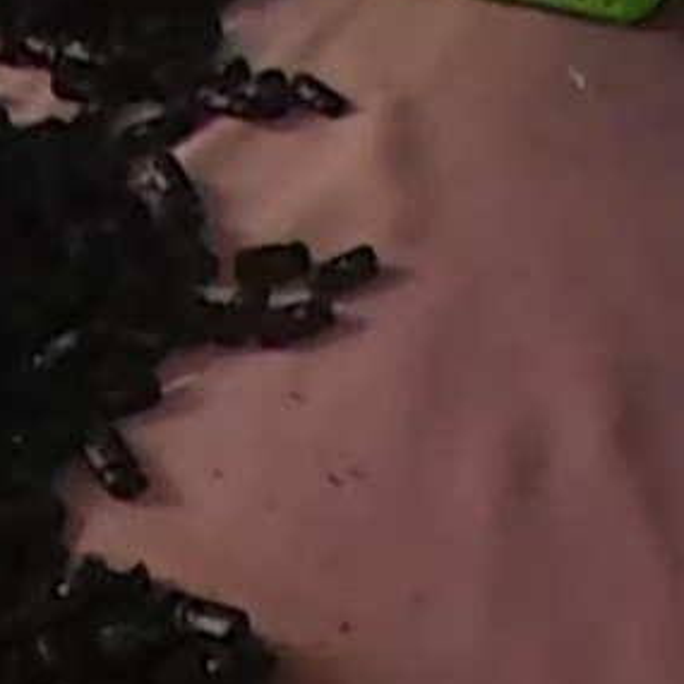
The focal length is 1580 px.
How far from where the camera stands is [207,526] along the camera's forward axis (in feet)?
1.614

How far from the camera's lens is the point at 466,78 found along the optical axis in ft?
2.354

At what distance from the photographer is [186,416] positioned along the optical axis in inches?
20.96

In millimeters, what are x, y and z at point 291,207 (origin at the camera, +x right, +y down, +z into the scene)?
(-20, -53, 626)

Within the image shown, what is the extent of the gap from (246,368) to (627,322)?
0.140 meters

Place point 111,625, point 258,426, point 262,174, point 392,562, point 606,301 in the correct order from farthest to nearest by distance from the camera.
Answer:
point 262,174
point 606,301
point 258,426
point 392,562
point 111,625

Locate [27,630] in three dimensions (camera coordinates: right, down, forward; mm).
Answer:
(-80, 73, 413)

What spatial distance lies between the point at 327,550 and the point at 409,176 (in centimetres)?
20.6

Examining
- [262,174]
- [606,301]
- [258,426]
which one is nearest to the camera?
[258,426]

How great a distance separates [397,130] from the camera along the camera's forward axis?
663mm

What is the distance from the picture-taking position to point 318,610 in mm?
463

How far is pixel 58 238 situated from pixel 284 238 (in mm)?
90

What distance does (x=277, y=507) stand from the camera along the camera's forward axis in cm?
49.9

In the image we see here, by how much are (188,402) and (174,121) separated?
0.589 feet

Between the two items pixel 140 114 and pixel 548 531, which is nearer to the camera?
pixel 548 531

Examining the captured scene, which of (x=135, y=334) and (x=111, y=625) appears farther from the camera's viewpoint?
(x=135, y=334)

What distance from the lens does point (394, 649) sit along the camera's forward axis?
17.94 inches

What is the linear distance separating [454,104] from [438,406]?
0.208 m

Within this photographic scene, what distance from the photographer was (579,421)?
52.8cm

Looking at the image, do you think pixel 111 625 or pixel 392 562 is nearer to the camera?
pixel 111 625

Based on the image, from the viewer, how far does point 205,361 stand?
21.71 inches

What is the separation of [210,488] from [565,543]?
114mm

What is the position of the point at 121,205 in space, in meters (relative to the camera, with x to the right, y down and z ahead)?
(-0.083, -0.051, 0.603)
